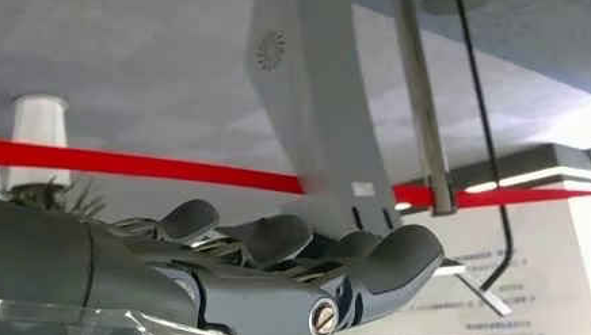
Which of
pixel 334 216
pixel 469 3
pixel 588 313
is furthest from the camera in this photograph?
pixel 588 313

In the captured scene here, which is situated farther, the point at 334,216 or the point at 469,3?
the point at 469,3

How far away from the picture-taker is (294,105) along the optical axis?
1320mm

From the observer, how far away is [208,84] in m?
3.156

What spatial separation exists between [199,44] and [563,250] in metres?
4.022

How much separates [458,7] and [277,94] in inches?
53.82

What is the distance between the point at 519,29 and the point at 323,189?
199.4cm

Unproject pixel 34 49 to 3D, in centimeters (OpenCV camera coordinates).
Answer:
(-118.4, -53.3, 254.6)

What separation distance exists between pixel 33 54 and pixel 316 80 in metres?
1.818

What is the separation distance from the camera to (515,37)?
9.538ft

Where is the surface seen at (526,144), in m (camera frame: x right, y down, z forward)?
(2.077, -0.219, 5.380)

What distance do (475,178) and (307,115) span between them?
442.3 cm

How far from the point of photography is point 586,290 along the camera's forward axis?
16.772ft

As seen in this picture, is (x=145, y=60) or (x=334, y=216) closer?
(x=334, y=216)

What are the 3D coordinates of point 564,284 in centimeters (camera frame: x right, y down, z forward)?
(229.9, 98.6, 523.5)

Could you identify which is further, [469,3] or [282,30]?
[469,3]

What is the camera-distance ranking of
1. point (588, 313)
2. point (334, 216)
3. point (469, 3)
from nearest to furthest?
point (334, 216) < point (469, 3) < point (588, 313)

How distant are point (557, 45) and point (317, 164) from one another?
7.658 feet

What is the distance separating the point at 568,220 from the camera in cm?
527.2

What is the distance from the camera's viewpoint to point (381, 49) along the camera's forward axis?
9.475 ft

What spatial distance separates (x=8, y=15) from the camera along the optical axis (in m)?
2.221

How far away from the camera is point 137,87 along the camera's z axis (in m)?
3.097

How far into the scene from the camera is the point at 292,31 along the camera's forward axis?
134.8cm
